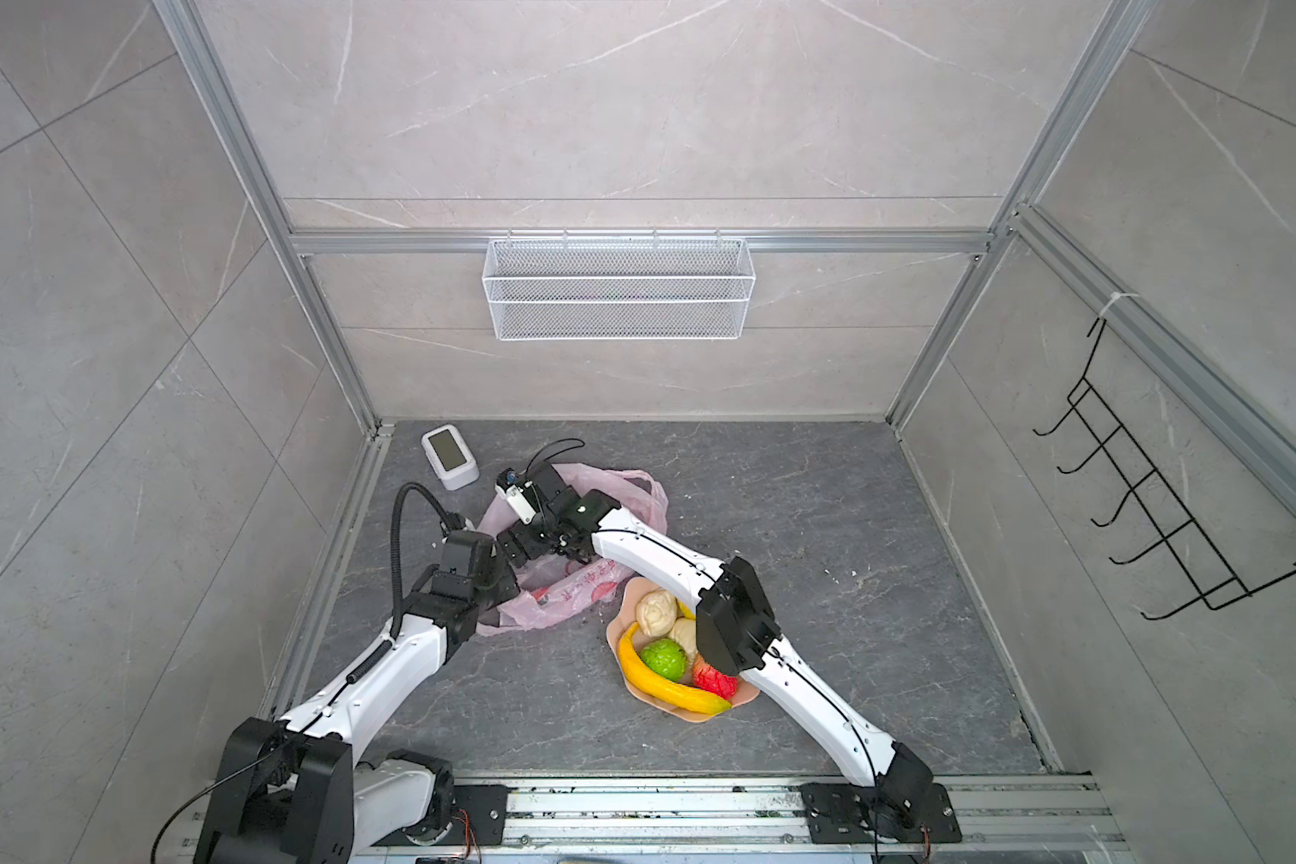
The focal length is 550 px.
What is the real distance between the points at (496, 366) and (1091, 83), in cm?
103.3
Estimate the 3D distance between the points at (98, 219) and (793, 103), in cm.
88.7
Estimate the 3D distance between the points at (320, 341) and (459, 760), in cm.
79.3
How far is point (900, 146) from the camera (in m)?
0.84
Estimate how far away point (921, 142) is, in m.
0.83
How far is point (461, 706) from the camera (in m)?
0.84
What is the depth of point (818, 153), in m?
0.84
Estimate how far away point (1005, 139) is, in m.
0.83
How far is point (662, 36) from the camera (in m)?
0.73
